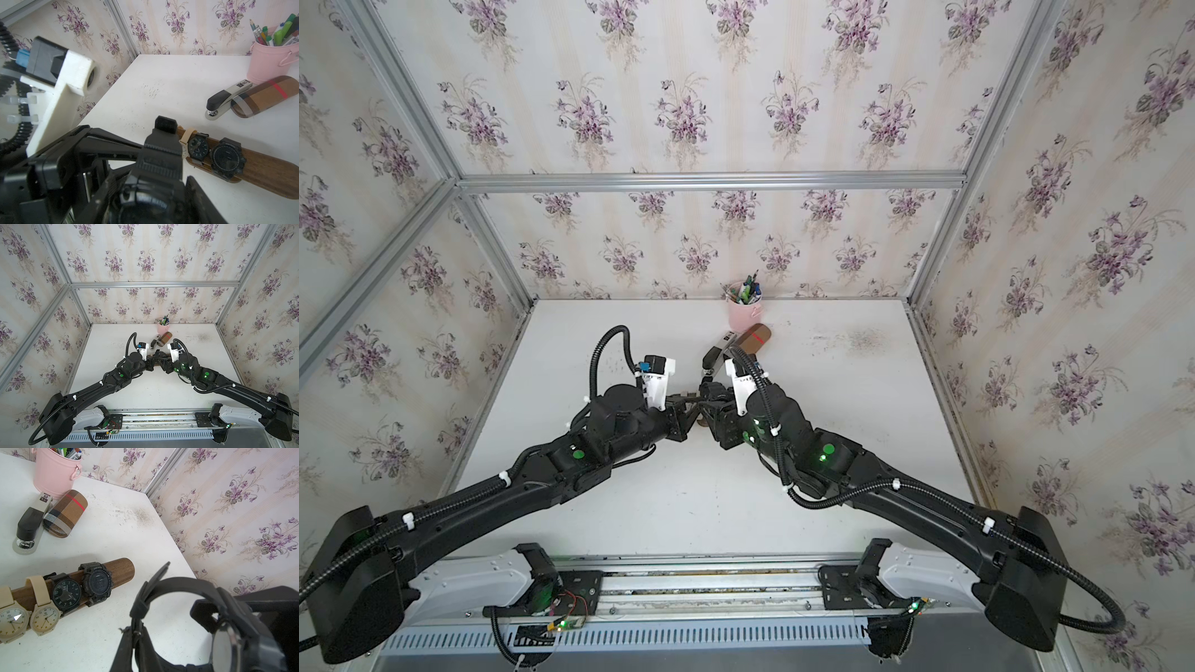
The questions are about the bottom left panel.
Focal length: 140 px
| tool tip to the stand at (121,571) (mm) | 189 |
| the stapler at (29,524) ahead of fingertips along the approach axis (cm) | 17.8 |
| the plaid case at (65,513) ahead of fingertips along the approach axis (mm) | 274 |
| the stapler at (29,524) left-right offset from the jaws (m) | left 0.188 |
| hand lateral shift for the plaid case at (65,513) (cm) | left 16.8 |
